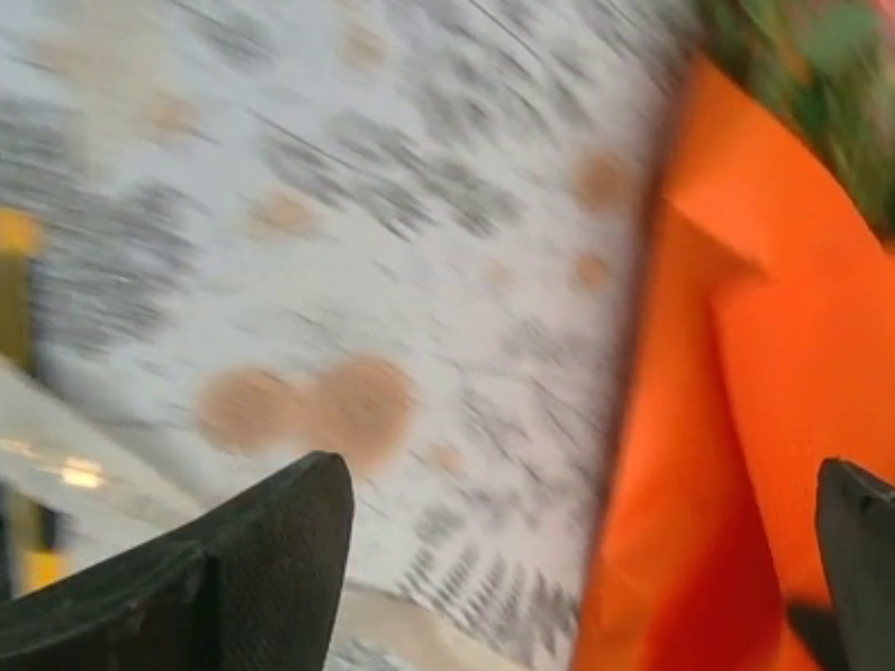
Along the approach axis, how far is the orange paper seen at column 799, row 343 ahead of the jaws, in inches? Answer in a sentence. In the pointing direction, the distance still to close between the jaws and the orange paper seen at column 799, row 343 is 7.2 in.
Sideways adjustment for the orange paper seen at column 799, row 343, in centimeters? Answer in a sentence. The off-center distance of the orange paper seen at column 799, row 343 from the gripper centerline is 9.9 cm right.
